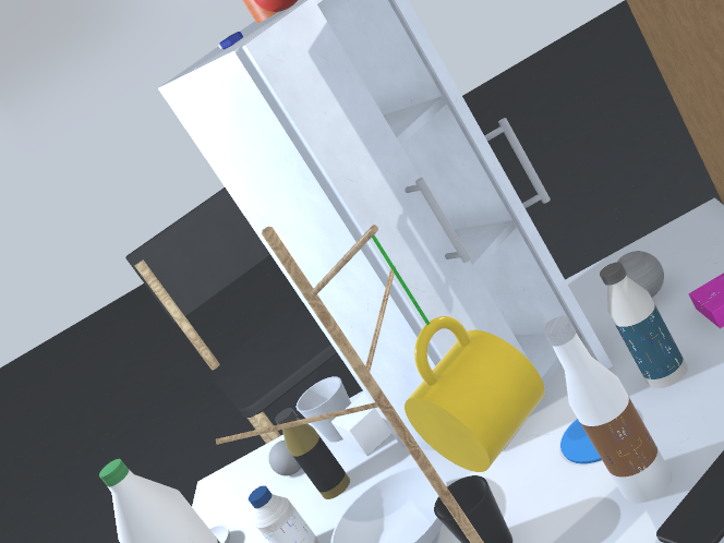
Operator: I'd like the distance from the camera to the phone @ (718,498). Measure in inches.
Robot: 39.5 inches
Operator: How far is the bottle @ (642,328) from where the picture was taken? Measure in inches.
Robot: 46.9 inches
Operator: Please compare the point at (303,542) and the point at (298,131) and say which is nearer to the camera.
Robot: the point at (298,131)
Operator: Tell me the distance from the camera to the point at (699,483). Measure in inches.
Robot: 40.8 inches
Operator: What's the camera's distance to the point at (334,435)? Measure in inches.
Robot: 61.9 inches
Operator: How far does the point at (339,135) lie from the point of view of this shot? Measure in inches.
Robot: 46.1 inches
Operator: camera to the point at (672,399) distance pls
Measure in inches.
Robot: 47.1 inches
Operator: Estimate depth: the point at (412,236). Measure in inches.
Robot: 48.4 inches
